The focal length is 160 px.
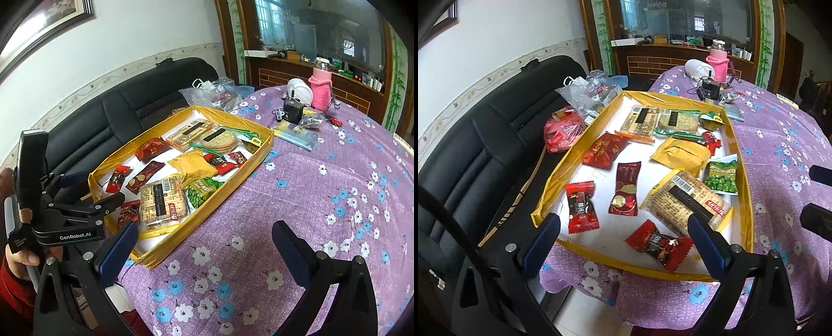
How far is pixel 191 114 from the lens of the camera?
0.402m

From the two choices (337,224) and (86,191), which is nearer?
(337,224)

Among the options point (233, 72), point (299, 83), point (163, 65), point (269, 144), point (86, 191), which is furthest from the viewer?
point (233, 72)

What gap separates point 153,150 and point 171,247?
20.7cm

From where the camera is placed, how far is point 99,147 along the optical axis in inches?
33.47

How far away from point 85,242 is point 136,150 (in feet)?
0.839

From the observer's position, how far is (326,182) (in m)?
0.229

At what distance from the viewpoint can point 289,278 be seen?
14.4cm

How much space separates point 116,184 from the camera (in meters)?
0.278

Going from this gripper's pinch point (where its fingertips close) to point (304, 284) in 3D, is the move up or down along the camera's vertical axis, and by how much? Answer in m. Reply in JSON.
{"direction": "down", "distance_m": 0.020}

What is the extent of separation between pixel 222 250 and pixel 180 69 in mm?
1310

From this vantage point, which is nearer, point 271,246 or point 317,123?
point 271,246

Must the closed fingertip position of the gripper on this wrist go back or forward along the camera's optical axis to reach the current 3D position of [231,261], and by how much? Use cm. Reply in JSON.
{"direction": "forward", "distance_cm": 4.7}

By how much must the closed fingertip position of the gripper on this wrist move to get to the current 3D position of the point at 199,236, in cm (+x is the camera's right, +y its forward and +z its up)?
(-0.8, 7.7, -4.7)

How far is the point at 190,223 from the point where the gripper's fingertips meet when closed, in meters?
0.063

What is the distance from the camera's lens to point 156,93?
1.006m

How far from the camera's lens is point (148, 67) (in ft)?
3.481

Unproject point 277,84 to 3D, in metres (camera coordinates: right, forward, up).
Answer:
(0.595, 1.062, 0.747)

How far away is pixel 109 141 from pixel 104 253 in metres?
1.025

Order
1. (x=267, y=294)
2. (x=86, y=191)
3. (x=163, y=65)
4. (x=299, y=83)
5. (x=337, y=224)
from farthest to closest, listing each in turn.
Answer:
(x=163, y=65) → (x=86, y=191) → (x=299, y=83) → (x=337, y=224) → (x=267, y=294)

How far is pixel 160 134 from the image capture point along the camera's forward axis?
1.192ft

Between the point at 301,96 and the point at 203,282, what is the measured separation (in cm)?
53.4

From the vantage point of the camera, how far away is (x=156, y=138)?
0.330 metres

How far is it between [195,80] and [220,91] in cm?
26.3

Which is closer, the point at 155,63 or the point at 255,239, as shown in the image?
the point at 255,239

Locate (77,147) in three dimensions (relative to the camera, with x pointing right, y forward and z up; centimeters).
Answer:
(-81.3, 76.7, 17.9)

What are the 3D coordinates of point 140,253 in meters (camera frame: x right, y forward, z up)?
(-0.090, 0.190, -0.109)
